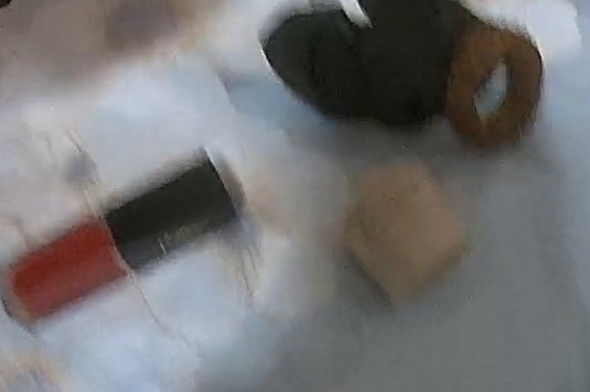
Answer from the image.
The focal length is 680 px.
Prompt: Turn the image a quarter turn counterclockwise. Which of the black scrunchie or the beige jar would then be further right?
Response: the beige jar

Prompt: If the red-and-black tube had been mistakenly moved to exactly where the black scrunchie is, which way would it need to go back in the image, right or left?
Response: left

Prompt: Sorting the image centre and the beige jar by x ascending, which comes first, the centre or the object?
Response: the centre

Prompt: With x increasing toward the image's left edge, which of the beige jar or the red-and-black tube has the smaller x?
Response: the beige jar

